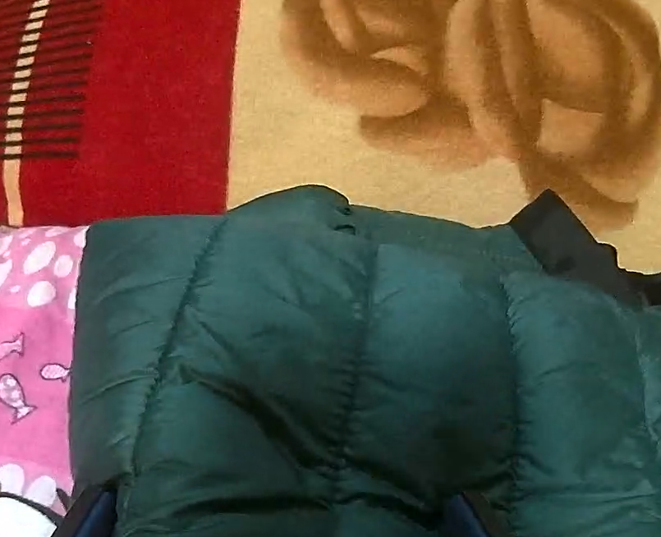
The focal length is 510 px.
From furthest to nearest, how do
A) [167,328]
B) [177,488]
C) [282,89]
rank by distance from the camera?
[282,89] → [167,328] → [177,488]

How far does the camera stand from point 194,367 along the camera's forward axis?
0.12 meters

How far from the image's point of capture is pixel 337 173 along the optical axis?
24.0cm

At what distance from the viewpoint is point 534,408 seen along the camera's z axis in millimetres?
123

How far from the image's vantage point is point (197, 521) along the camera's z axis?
0.09 m

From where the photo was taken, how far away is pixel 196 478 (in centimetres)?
9.5

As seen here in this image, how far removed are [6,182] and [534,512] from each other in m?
0.31

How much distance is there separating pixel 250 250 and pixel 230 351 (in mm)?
39

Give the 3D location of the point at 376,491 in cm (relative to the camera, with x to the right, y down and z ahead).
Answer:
(1.1, 4.8, 10.2)

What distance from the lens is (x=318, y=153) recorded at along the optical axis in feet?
0.79

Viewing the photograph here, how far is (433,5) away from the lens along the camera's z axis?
0.22m

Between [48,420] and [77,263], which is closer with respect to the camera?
[48,420]

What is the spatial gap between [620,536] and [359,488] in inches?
2.69

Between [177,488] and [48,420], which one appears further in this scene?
[48,420]

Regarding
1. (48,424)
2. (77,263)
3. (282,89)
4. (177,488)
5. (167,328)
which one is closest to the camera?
(177,488)

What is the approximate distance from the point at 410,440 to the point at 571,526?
45 mm

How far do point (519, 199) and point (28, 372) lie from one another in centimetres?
22.9

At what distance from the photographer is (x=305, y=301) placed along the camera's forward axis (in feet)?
0.45

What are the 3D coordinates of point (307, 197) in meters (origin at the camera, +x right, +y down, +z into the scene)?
(-0.009, -0.028, 0.199)

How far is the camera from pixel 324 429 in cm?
11.0

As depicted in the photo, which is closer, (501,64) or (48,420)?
(48,420)

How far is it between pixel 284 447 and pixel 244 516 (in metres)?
0.02

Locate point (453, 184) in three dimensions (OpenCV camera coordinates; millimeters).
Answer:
(59, -41, 236)
